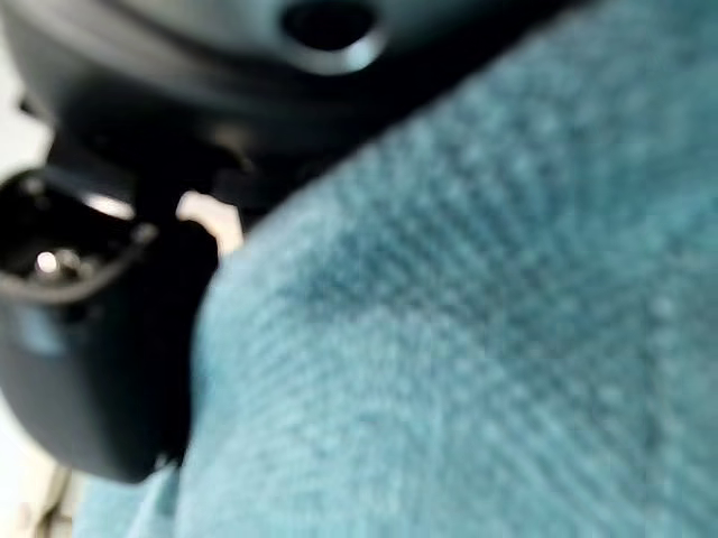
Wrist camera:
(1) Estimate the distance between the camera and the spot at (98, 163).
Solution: Approximately 6.3 centimetres
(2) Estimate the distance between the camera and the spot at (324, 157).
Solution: Approximately 6.1 centimetres
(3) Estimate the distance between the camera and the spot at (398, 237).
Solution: Approximately 6.1 centimetres
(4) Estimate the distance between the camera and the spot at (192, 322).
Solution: Approximately 8.0 centimetres
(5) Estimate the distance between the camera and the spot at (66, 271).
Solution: Approximately 6.5 centimetres
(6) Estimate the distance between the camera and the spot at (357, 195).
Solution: Approximately 6.5 centimetres
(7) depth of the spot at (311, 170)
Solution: Approximately 6.4 centimetres
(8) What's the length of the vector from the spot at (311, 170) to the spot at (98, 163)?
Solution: Approximately 4.0 centimetres
